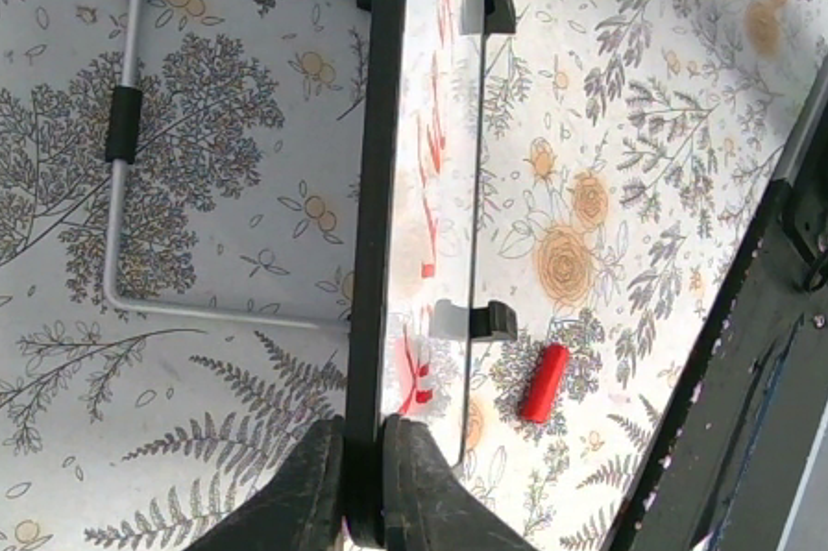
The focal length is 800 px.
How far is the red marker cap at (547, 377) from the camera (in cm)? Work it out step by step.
Actual span ≈ 4.2 cm
Opposite edges: (531, 421), (560, 345)
Span in the image = √((560 - 531)² + (421 - 345)²) = 81 px
Depth = focal length × actual span / span in the image = 800 × 4.2 / 81 = 41.5 cm
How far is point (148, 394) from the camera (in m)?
0.288
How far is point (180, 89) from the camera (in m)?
0.301
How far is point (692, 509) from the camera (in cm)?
45.8
